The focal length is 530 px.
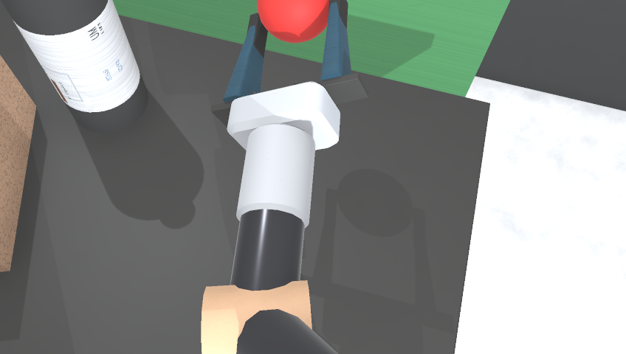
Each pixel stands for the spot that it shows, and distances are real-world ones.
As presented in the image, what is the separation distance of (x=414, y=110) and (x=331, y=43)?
0.875ft

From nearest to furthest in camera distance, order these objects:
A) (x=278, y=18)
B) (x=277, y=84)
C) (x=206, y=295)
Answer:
(x=206, y=295) < (x=278, y=18) < (x=277, y=84)

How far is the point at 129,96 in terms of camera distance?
22.72 inches

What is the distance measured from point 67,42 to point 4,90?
0.392 feet

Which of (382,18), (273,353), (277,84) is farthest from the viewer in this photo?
(382,18)

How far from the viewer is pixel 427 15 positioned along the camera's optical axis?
81.2 centimetres

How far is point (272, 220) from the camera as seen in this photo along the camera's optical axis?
328mm

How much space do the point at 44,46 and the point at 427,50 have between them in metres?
0.59

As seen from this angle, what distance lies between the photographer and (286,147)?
13.82 inches

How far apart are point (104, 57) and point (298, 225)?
29.9cm

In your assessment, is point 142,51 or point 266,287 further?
point 142,51

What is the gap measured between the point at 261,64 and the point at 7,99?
0.29 metres

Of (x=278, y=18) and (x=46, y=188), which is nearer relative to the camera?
(x=278, y=18)

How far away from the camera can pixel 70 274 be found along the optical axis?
1.715ft

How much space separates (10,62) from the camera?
2.123 feet

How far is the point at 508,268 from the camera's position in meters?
1.19

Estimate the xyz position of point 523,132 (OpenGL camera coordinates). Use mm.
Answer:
(540, 115, -1364)

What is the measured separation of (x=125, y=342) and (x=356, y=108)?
354mm

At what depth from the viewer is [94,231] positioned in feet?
1.79

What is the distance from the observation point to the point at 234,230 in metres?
0.55

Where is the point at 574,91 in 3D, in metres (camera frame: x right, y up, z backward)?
(0.684, 0.225, -1.391)

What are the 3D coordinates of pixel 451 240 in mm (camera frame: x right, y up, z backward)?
(144, -66, -554)
